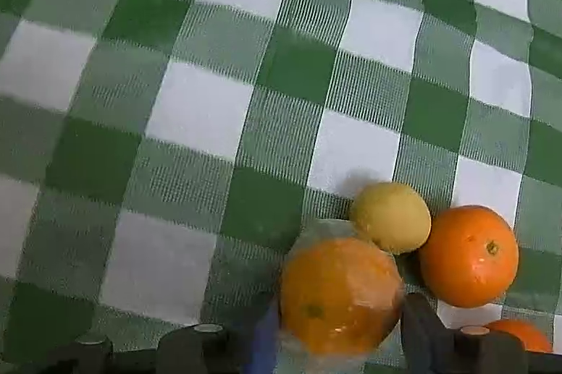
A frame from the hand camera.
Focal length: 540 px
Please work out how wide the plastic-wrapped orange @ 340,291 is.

1.3 inches

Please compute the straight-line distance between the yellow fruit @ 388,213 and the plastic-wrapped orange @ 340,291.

2.1 inches

